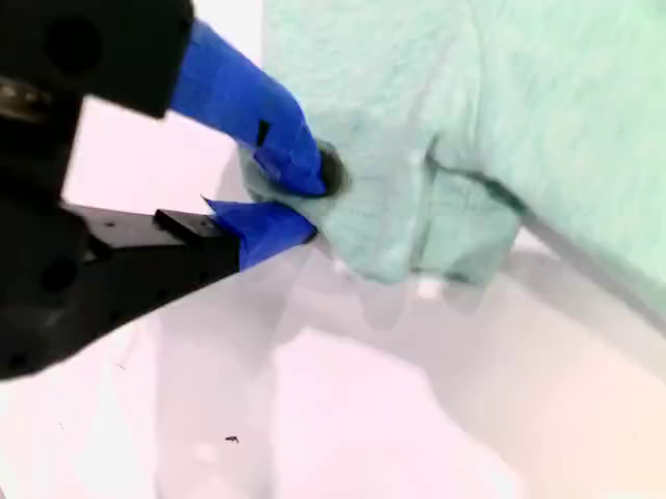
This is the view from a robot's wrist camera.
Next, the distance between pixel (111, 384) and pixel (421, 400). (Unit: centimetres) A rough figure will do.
14 cm.
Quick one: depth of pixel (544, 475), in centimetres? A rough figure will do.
9 cm.
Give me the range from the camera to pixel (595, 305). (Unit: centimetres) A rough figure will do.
8 cm.
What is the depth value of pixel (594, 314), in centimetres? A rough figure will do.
8 cm.
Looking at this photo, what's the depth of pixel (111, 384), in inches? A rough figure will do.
7 in.
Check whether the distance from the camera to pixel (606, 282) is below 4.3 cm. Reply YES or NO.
NO.
